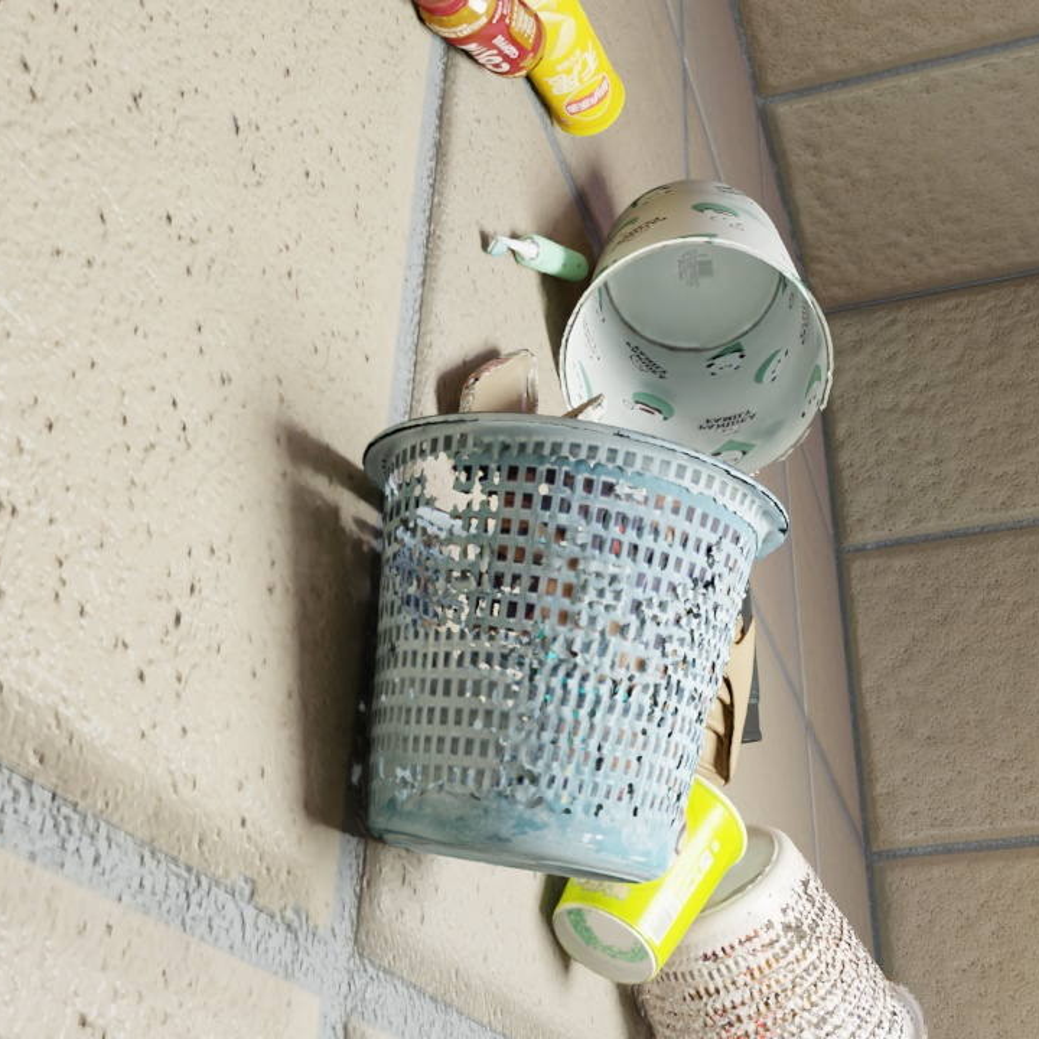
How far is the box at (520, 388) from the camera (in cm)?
90.4
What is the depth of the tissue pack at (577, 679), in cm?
97.2
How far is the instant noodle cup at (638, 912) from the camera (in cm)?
92.0
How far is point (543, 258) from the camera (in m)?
1.061
